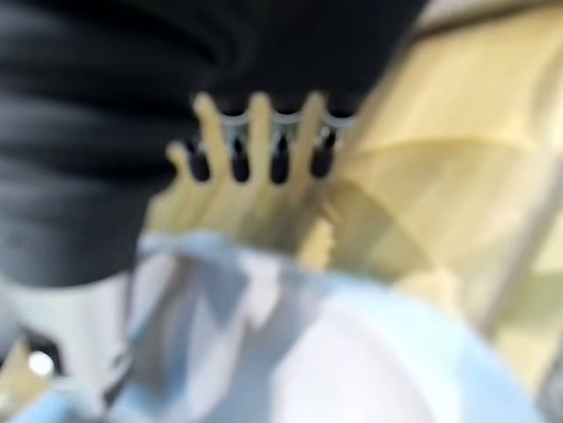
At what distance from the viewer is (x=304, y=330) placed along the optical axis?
173 millimetres

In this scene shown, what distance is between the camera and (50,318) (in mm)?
74

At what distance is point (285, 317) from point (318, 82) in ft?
0.465

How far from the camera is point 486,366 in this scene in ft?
0.459

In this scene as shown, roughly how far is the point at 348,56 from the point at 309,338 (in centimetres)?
15.0

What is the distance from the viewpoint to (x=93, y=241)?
6.6cm

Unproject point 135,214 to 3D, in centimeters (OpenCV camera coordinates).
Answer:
(-3.3, -0.3, 6.9)

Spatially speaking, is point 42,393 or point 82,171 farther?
point 42,393

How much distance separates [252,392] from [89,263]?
5.62 inches

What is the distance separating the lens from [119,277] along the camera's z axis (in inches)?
3.06

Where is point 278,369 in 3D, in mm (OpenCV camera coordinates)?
(6, 89, 171)

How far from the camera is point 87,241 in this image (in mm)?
66

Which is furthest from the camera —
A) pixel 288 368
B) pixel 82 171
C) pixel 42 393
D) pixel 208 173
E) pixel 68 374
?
pixel 42 393

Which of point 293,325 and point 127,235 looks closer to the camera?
point 127,235

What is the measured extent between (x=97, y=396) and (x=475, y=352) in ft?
0.573

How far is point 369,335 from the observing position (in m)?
0.159

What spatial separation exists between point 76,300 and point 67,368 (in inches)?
1.37

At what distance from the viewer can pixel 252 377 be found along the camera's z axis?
0.175 m

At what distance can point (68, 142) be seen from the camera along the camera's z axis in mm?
52

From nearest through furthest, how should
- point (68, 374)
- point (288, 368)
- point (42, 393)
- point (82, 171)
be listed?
point (82, 171)
point (68, 374)
point (288, 368)
point (42, 393)

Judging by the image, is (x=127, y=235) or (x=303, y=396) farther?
(x=303, y=396)

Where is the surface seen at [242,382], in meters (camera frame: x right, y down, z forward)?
(-0.016, 0.099, 0.176)

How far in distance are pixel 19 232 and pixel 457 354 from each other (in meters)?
0.185
